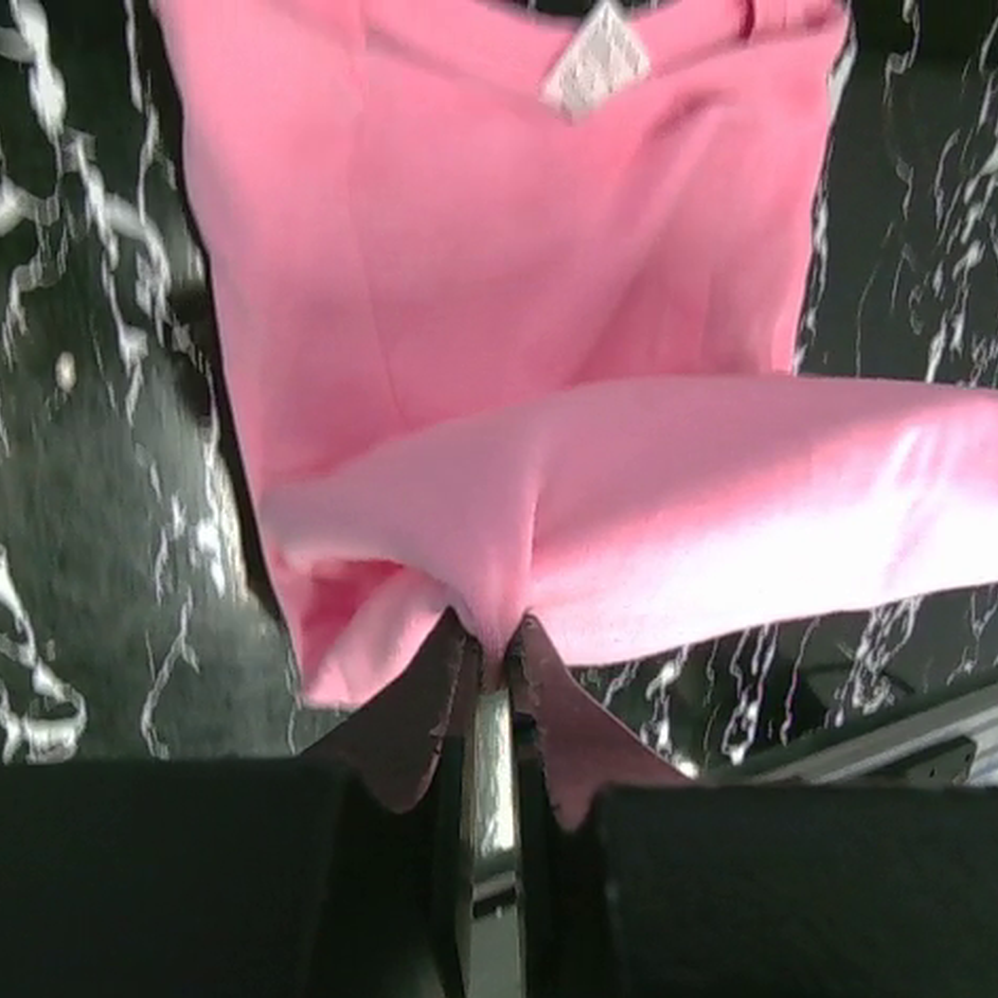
Name the horizontal side of the white care label at (604,58), as seen in the picture, where the gripper is.
A: right
B: left

B

To get to the white care label at (604,58), what vertical direction in the photo does the pink cloth at (507,318) need to move in?
A: down
B: up

B

Determine whether a 9.8 inches forward translation of the gripper leaves the fingertips short of the point level with the pink cloth at (507,318).
A: No
B: Yes

A

